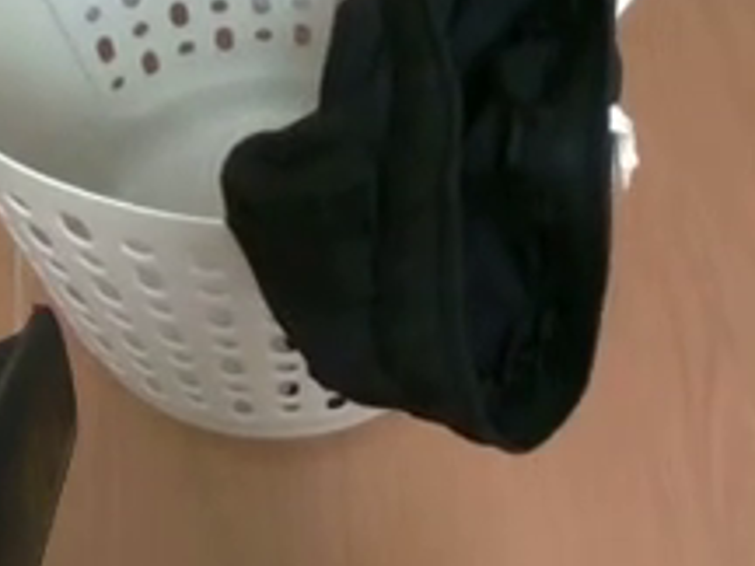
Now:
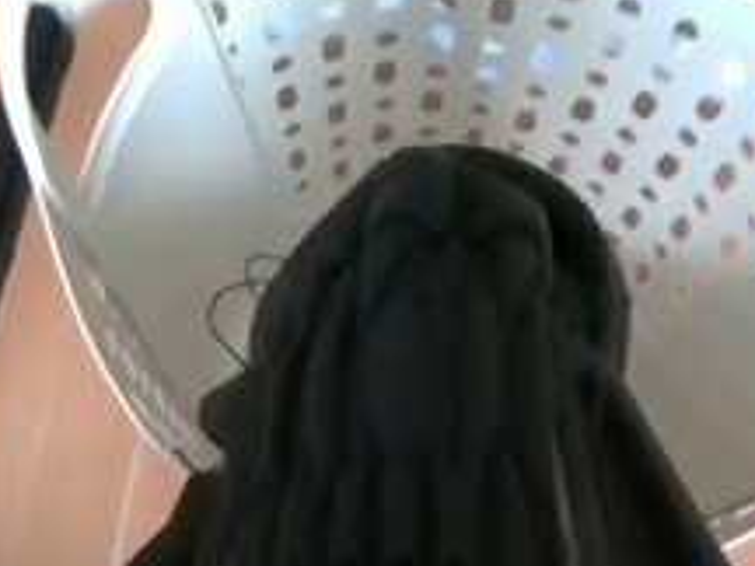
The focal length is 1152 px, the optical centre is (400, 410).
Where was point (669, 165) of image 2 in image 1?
out of view
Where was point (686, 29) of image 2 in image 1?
out of view
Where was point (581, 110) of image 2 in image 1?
out of view
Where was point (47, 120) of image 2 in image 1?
out of view
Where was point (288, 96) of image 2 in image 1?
out of view
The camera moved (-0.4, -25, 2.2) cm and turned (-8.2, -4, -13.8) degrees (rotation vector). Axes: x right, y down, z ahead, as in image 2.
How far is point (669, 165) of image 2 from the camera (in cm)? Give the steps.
Match in image 1: out of view, so can't triangulate
Depth ~ 73.9 cm
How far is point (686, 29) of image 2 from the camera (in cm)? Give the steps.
Match in image 1: out of view, so can't triangulate
Depth ~ 65.3 cm
